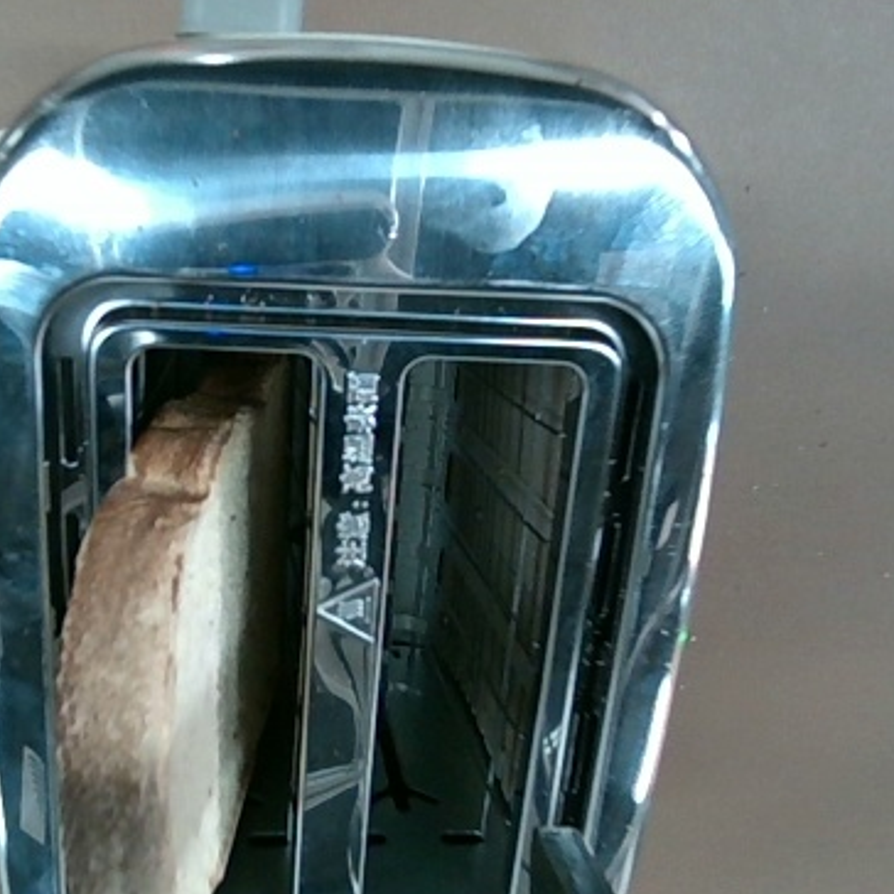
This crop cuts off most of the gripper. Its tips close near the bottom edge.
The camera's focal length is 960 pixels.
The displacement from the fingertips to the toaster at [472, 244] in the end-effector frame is 3.9 centimeters right, 10.6 centimeters up and 1.7 centimeters forward.
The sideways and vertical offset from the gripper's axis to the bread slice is 1.4 centimeters left and 3.3 centimeters up.
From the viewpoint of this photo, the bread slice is 15.6 centimeters away.
